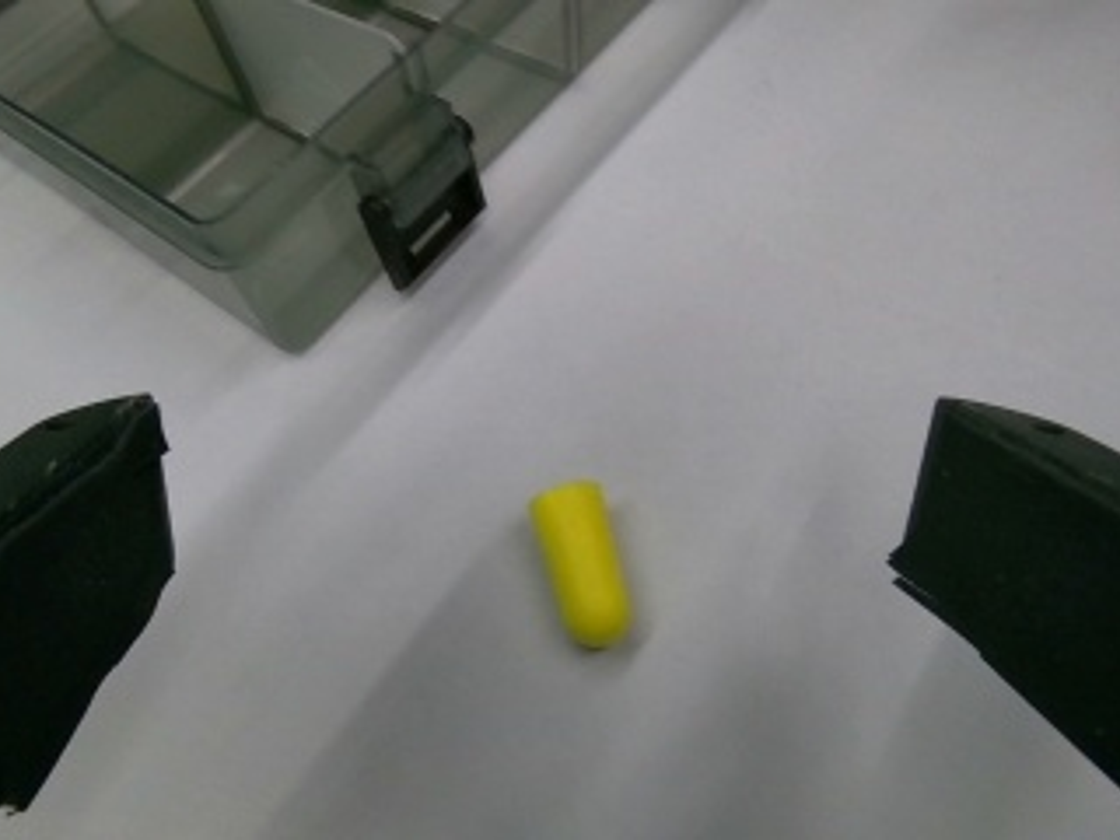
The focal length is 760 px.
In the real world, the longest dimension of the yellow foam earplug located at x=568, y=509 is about 2.5cm.
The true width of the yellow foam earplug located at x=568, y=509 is 1.1cm.
